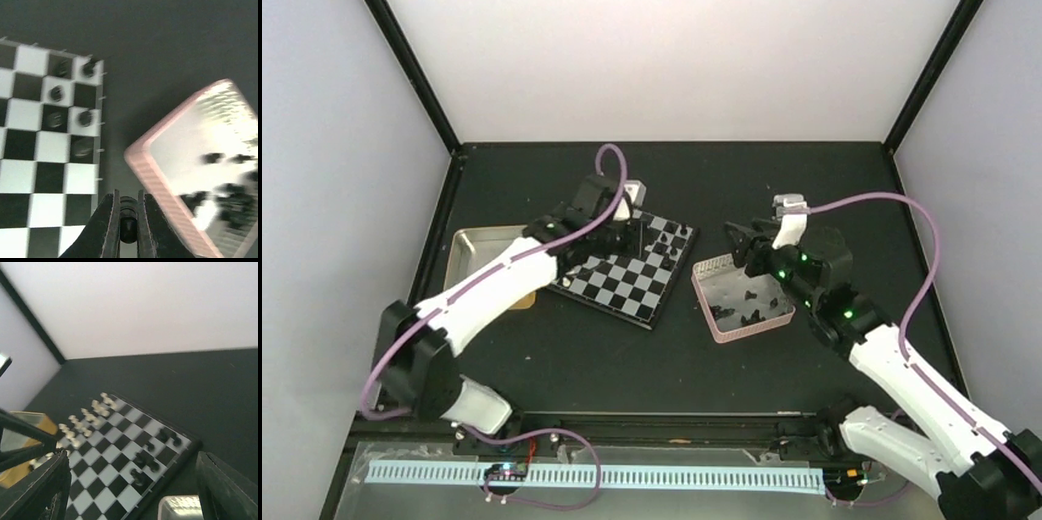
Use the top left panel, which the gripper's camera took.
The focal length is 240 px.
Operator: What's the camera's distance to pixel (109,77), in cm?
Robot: approx. 31.7 centimetres
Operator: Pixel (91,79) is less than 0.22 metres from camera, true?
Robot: no
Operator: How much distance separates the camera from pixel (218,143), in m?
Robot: approx. 0.362 metres
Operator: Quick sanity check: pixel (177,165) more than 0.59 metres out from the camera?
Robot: no
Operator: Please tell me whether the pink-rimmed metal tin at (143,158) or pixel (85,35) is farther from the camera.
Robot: pixel (85,35)
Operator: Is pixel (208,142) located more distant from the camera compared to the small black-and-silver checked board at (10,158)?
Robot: yes
